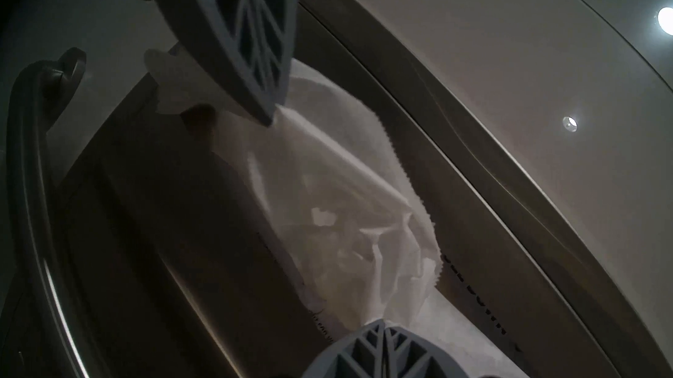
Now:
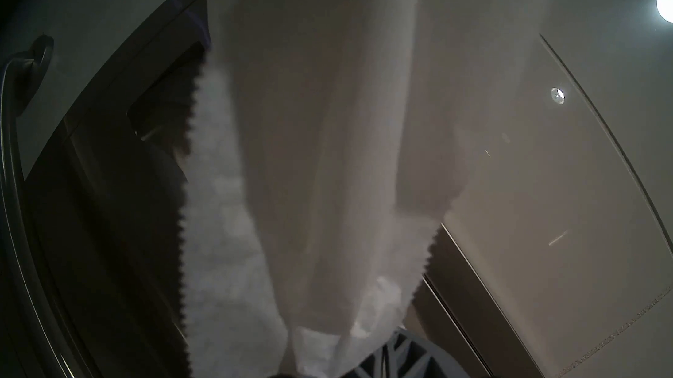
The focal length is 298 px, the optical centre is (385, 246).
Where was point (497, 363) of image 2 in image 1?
[628, 361]
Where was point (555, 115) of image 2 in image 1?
[640, 92]
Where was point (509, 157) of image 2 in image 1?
[607, 132]
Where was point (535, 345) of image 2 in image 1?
[660, 337]
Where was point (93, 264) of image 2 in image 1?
[132, 280]
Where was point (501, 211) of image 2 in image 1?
[610, 188]
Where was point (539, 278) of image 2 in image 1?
[656, 259]
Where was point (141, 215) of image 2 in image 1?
[195, 219]
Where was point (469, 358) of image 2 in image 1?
[598, 359]
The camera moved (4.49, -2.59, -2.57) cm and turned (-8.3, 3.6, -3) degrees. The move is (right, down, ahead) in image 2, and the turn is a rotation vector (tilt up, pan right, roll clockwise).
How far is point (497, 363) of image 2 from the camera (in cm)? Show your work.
Same point in image 1: (628, 361)
Lens distortion: too large to triangulate
Depth by eye ≈ 17.3 cm
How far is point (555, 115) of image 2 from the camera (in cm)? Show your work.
Same point in image 1: (640, 92)
Lens distortion: too large to triangulate
Depth by eye ≈ 16.9 cm
